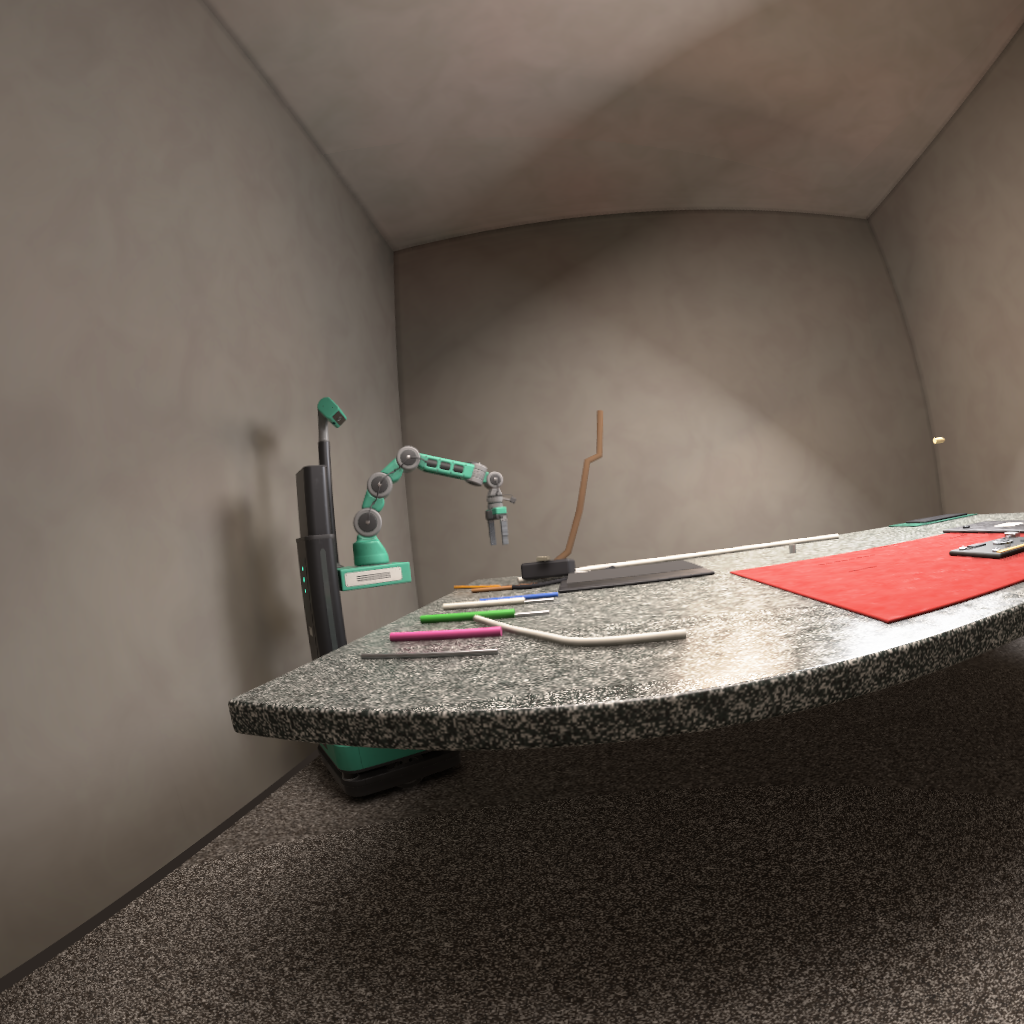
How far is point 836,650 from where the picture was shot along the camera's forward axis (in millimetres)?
550

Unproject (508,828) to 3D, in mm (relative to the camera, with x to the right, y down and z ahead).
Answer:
(-11, 1008, 1290)

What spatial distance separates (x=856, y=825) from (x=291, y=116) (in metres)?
4.18

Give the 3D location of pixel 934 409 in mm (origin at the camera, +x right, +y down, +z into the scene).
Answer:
(3745, -909, 2989)

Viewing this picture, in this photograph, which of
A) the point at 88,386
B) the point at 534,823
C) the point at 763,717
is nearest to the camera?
the point at 763,717

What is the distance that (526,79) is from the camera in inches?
79.95

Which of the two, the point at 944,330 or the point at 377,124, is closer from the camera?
the point at 377,124

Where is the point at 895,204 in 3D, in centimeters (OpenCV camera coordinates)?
(348.4, -279.3, 268.1)

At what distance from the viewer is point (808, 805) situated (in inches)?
41.99

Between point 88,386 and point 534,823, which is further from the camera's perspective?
point 534,823

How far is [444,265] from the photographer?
375.1 cm

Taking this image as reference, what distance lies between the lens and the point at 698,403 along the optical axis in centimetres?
342.1

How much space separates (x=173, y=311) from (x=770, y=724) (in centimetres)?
288.2

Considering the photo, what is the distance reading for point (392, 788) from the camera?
159.6 cm

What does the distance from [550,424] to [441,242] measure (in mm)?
1979

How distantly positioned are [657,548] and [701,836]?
8.226 ft

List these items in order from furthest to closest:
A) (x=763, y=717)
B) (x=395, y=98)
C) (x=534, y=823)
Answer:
(x=395, y=98)
(x=534, y=823)
(x=763, y=717)

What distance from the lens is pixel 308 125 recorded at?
2.12 meters

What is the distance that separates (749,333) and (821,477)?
51.18 inches

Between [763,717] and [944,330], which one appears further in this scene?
[944,330]

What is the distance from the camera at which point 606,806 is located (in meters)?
1.35

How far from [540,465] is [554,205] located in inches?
87.41

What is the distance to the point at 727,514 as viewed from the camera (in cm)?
336.7
